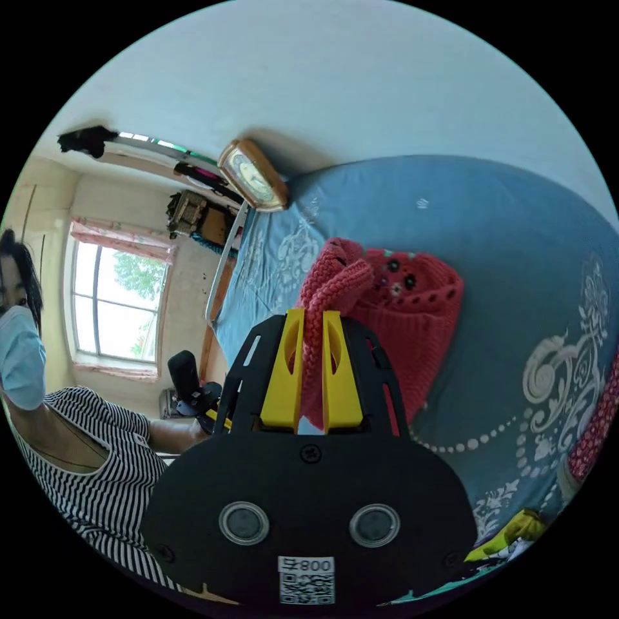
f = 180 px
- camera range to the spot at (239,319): 0.96 metres
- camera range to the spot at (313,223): 0.60 metres
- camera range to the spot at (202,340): 3.69 metres
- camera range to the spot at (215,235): 2.31 metres
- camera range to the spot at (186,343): 3.46 metres
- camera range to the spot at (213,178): 0.88 metres
